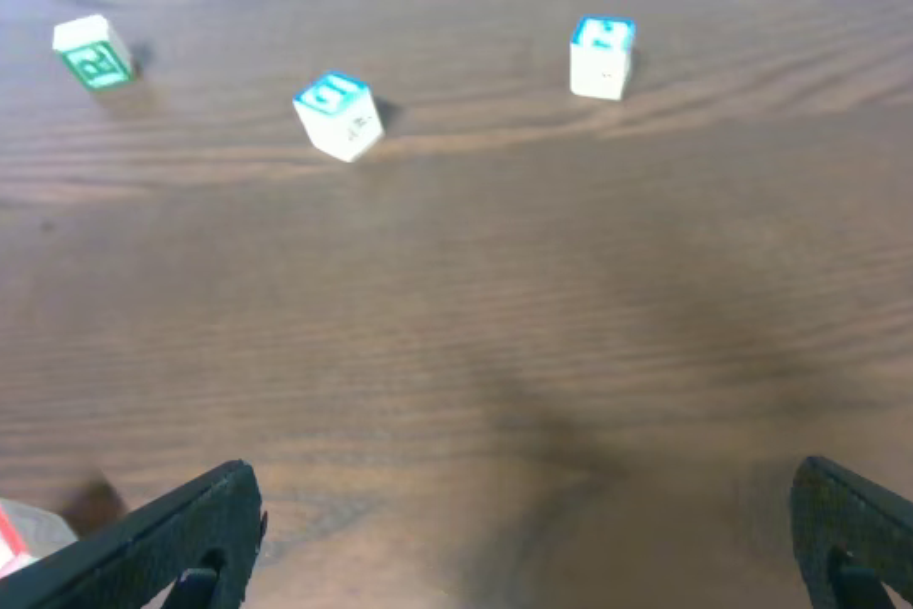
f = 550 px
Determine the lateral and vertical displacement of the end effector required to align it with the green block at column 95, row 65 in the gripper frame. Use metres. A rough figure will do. To center the green block at column 95, row 65 on the tool axis, the gripper moves 0.27 m left and 0.07 m up.
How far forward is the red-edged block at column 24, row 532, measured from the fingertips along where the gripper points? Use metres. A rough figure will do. 0.06 m in the pointing direction.
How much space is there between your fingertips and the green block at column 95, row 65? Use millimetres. The green block at column 95, row 65 is 413 mm away.
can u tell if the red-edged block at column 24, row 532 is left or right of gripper Left, as far as I can tell.
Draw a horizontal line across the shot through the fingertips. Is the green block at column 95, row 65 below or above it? The green block at column 95, row 65 appears above the fingertips in the shot.
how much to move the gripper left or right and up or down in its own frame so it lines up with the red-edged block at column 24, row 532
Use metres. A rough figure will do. It's 0.16 m left and 0.07 m down in the gripper's frame.
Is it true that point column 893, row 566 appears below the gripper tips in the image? Yes.
